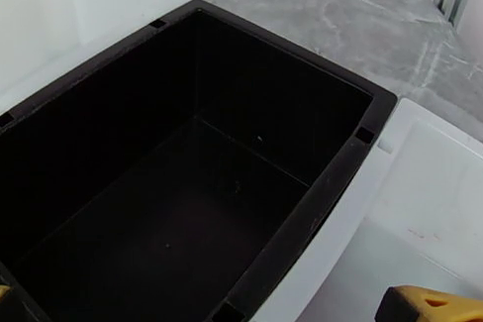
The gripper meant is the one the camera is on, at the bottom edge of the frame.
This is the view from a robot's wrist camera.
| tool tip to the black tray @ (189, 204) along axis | 0.11m |
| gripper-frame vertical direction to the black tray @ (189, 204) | down |
